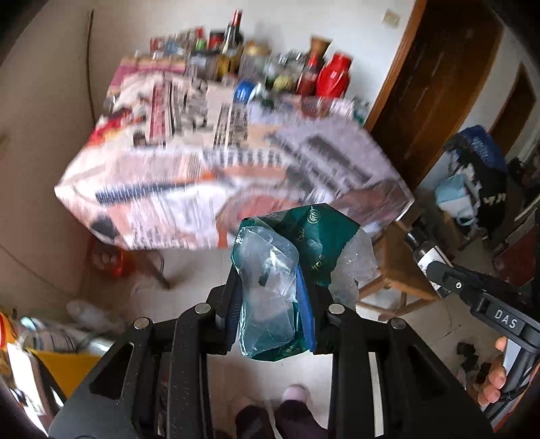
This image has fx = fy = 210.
> Is it the case that the surface at (308, 365) lies farther from the camera than the surface at (226, 181)? Yes or no?
yes
> Looking at this photo, what's the depth of the surface at (289, 315), in inches? Round it.
around 4 inches
> Roughly how far is the surface at (308, 365) from the surface at (327, 388) in the actual scene, in inches? Round it.
around 6 inches
> I want to know how far the surface at (317, 390) is from the camera. Answer in inches. Round it.
around 27 inches
> What's the range from the camera to the surface at (365, 311), in inches? Round it.
around 38 inches
> What distance separates the surface at (289, 315) from the surface at (217, 373), in inches? Round it.
around 34 inches
> Any idea how far the surface at (317, 390) is from the surface at (365, 311), in inches? Round it.
around 20 inches
> Depth to the surface at (217, 373), please. Answer in inches. Round it.
around 27 inches
